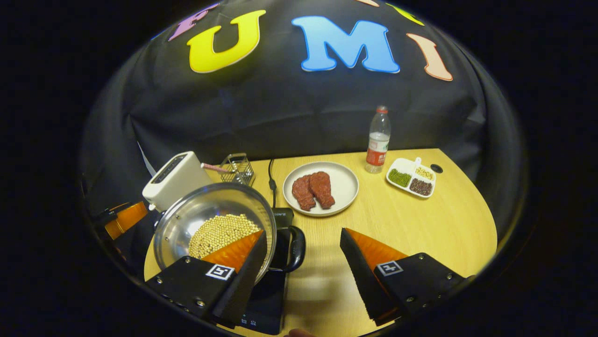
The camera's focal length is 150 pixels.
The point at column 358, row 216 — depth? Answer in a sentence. It's about 33.4 centimeters away.
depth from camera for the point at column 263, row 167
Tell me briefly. 56.4 centimeters.
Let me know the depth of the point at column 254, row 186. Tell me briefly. Close to 47.0 centimeters.
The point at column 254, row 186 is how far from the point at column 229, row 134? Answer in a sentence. I get 26.9 centimeters.
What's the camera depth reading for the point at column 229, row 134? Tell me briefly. About 53.0 centimeters.
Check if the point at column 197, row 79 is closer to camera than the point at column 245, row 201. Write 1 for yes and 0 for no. 0
